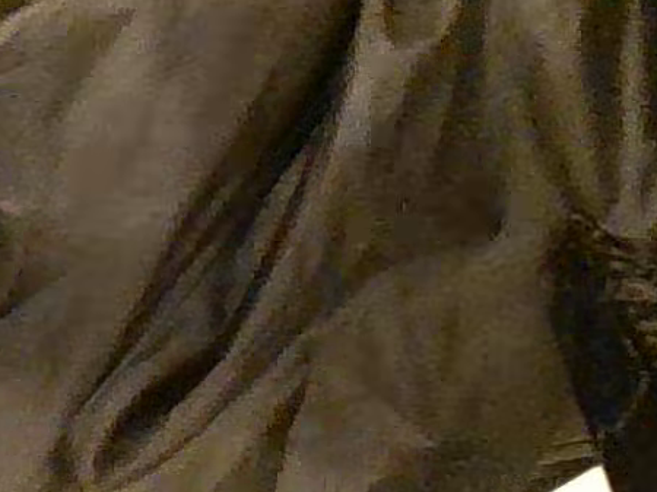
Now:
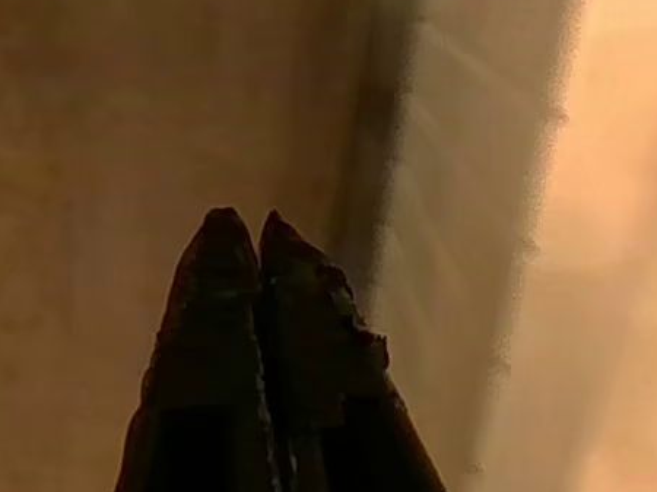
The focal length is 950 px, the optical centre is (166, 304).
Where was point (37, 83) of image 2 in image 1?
out of view
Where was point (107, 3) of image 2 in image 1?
out of view
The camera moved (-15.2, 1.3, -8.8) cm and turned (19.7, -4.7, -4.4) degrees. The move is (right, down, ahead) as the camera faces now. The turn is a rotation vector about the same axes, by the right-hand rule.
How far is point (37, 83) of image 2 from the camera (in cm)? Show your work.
In image 1: out of view, so can't triangulate
Estimated depth: about 56.4 cm
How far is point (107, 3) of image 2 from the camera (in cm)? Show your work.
In image 1: out of view, so can't triangulate
Estimated depth: about 54.3 cm
